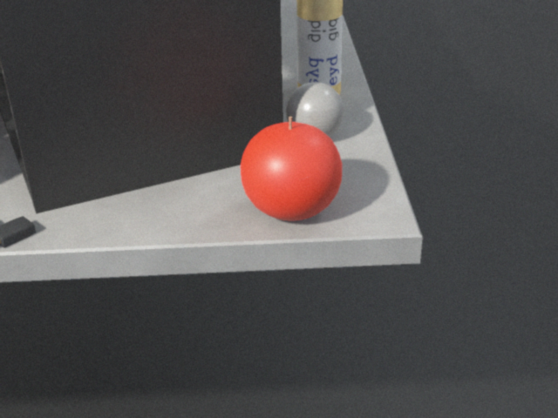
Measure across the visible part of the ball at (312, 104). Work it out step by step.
Actual span ≈ 5.3 cm
Opposite edges: (290, 96), (342, 115)
Span in pixels = sqrt((342 - 290)^2 + (115 - 96)^2) = 55 px
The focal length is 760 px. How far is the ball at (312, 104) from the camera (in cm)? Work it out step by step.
Depth = focal length * actual span / span in pixels = 760 * 5.3 / 55 = 73.2 cm
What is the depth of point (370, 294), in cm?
154.0
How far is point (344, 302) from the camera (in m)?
1.521
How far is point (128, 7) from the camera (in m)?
0.600
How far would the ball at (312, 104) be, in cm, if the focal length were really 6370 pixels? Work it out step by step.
Depth = focal length * actual span / span in pixels = 6370 * 5.3 / 55 = 613.8 cm
